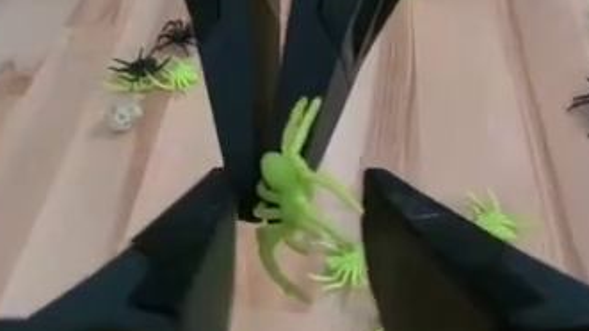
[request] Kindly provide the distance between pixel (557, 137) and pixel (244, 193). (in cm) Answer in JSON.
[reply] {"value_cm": 20.5}
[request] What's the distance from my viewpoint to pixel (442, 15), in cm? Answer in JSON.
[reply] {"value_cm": 33.1}
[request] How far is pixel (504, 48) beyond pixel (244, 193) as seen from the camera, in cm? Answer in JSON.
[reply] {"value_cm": 19.7}
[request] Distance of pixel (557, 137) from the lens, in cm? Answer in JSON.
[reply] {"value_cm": 27.1}
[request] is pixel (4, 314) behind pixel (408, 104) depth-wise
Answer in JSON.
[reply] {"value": false}
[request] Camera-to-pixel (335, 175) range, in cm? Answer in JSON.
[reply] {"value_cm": 27.0}
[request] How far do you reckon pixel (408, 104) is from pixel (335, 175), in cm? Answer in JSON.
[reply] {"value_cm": 5.7}
